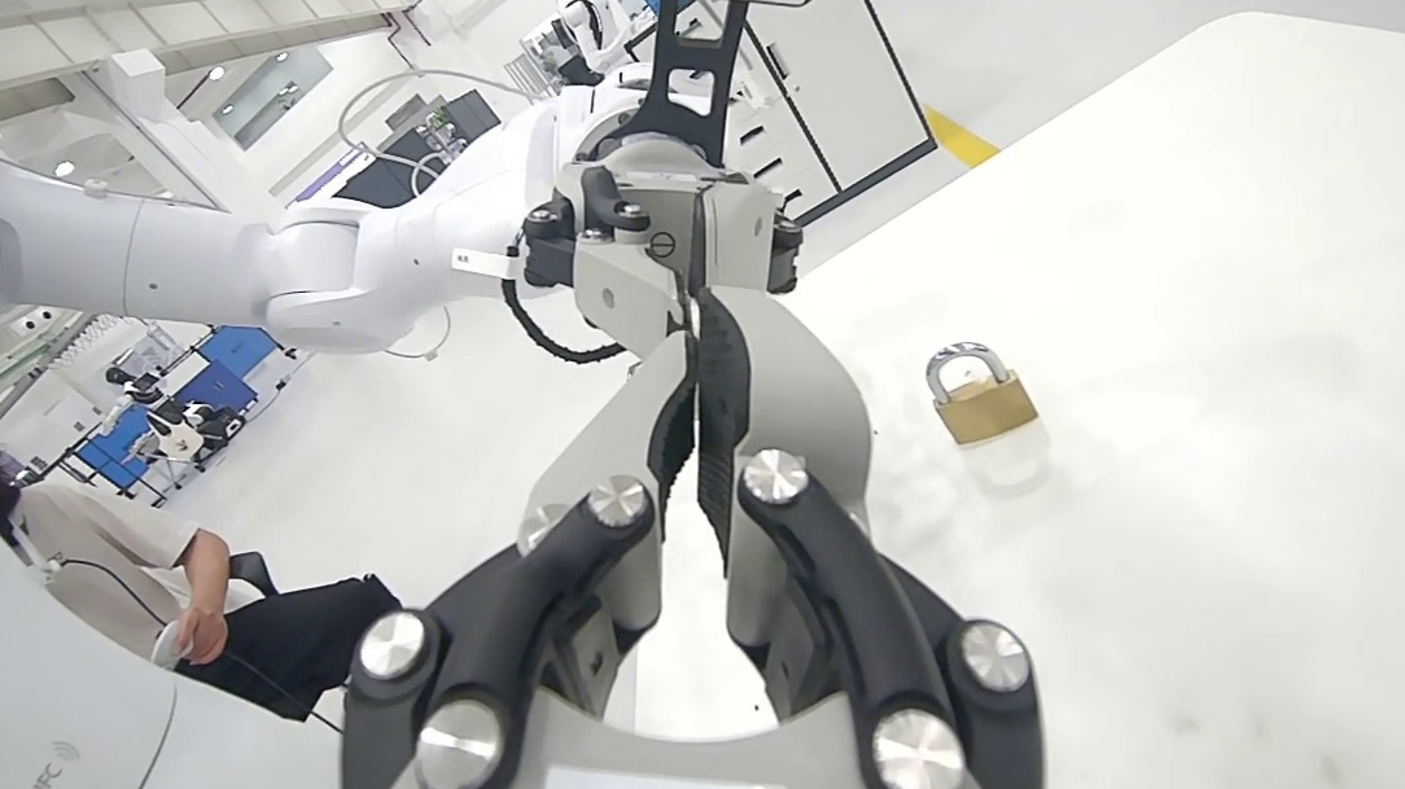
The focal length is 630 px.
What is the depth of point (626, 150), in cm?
23.4
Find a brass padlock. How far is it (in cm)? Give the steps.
Position in the image: (989, 406)
Edge pixels: (937, 412), (1011, 371)
Span in pixels = sqrt((1011 - 937)^2 + (412 - 371)^2) = 85 px
Actual span: about 4.2 cm
Distance = focal length * actual span / span in pixels = 630 * 4.2 / 85 = 31.1 cm
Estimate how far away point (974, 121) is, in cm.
222.5
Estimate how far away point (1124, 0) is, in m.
2.160
